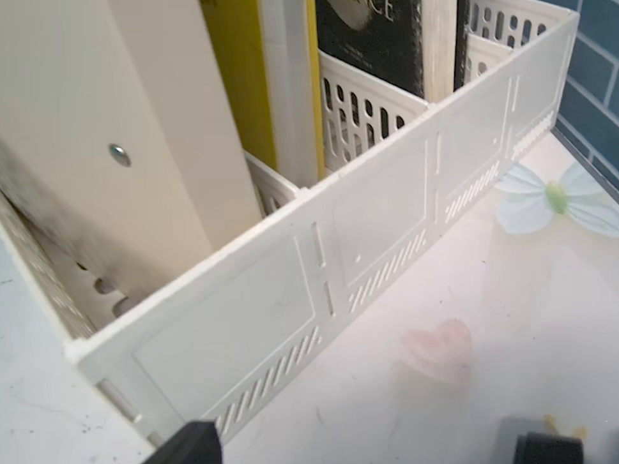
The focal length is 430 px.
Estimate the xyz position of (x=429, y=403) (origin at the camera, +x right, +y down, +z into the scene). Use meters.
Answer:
(0.058, 0.075, 0.205)

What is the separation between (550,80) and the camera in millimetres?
269

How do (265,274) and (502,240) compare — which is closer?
(265,274)

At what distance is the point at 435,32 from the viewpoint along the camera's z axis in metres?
0.22

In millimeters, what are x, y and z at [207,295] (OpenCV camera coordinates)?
(-30, 18, 151)

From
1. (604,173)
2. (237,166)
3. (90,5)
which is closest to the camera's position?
(90,5)

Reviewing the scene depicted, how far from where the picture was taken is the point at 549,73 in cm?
26.0

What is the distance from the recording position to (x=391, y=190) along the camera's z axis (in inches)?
7.44

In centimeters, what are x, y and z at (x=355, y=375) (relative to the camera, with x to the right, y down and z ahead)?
(2.5, 6.5, 22.0)

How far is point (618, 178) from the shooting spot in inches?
11.96

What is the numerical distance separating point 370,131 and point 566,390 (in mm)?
185

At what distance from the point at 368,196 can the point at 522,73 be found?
0.14m

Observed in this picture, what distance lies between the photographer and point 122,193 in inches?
6.83

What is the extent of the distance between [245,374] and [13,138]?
13.8 centimetres

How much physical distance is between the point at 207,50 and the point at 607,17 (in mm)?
321

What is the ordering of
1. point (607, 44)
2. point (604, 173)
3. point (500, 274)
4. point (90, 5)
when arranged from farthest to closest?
1. point (604, 173)
2. point (607, 44)
3. point (500, 274)
4. point (90, 5)

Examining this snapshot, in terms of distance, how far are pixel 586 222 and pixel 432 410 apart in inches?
6.58

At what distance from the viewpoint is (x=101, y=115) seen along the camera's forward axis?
146 mm

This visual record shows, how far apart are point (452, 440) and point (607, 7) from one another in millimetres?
310

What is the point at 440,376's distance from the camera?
0.21 meters

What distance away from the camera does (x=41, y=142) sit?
0.638 ft

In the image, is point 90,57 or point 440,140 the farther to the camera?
point 440,140
